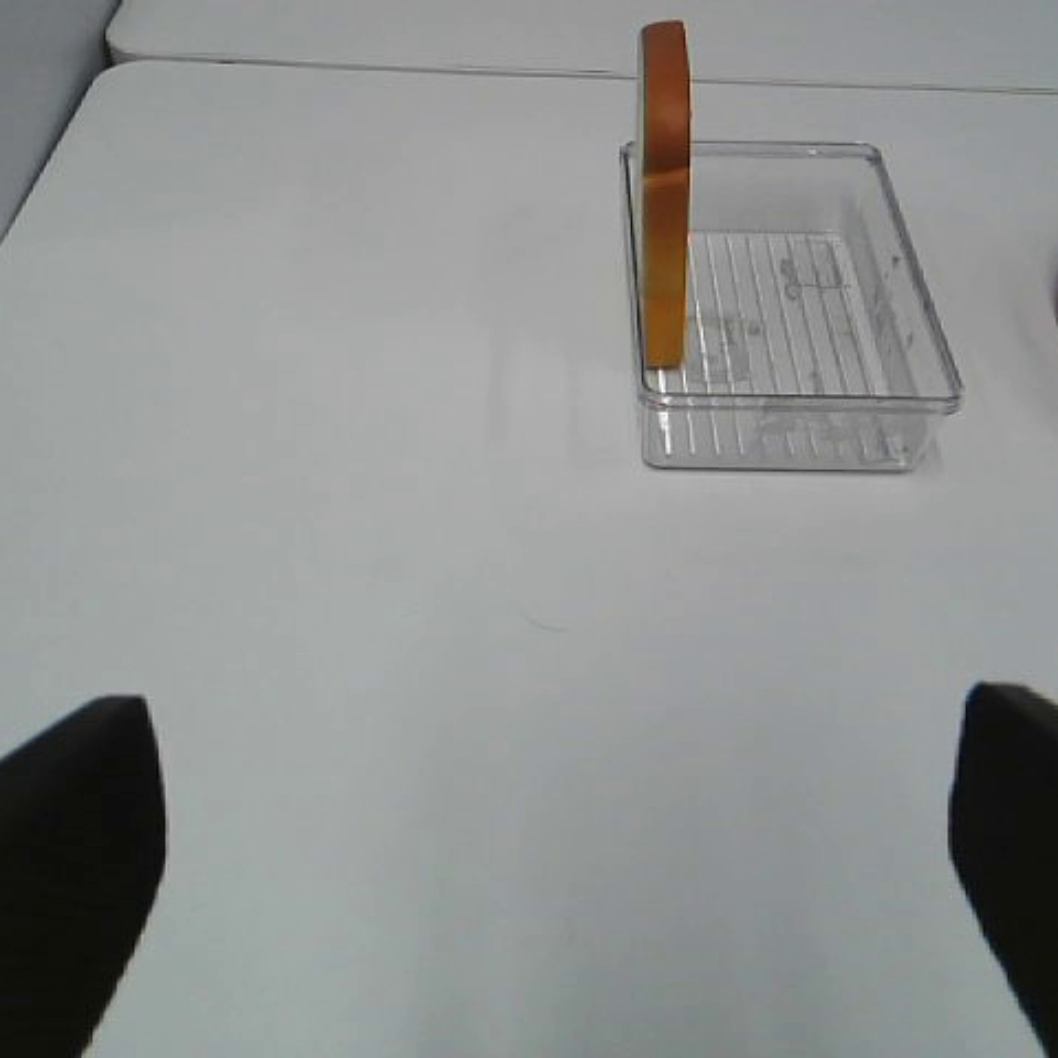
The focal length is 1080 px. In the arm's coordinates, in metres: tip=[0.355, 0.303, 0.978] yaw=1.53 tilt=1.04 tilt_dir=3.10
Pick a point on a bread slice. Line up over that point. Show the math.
Bread slice: at (664, 197)
Spot straight below the gripper: below the picture
Offset right in the picture ~ 0.051 m
Offset up in the picture ~ 0.324 m
Picture right, in the arm's axes = (cos(yaw), sin(yaw)) = (cos(1.53), sin(1.53)) = (0.041, 0.999)
Picture up, in the arm's axes = (-sin(yaw), cos(yaw)) = (-0.999, 0.041)
Move = offset right * picture right + offset up * picture up = 0.051 * (0.041, 0.999) + 0.324 * (-0.999, 0.041) = (-0.322, 0.064) m
New position = tip + move = (0.355, 0.303) + (-0.322, 0.064) = (0.033, 0.367) m
Distance to move = sqrt((-0.322)**2 + 0.064**2) = 0.328 m
Lined up before the move (within 0.02 m)? 0.328 >= 0.02, so no
